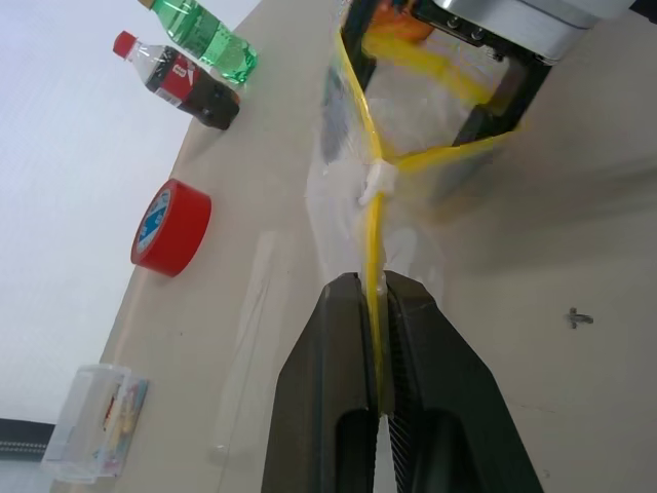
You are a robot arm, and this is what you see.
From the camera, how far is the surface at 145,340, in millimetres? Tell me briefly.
About 454 millimetres from the camera.

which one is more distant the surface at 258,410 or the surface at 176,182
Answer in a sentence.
The surface at 176,182 is deeper.

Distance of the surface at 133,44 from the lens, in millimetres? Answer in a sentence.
It's 535 millimetres away.

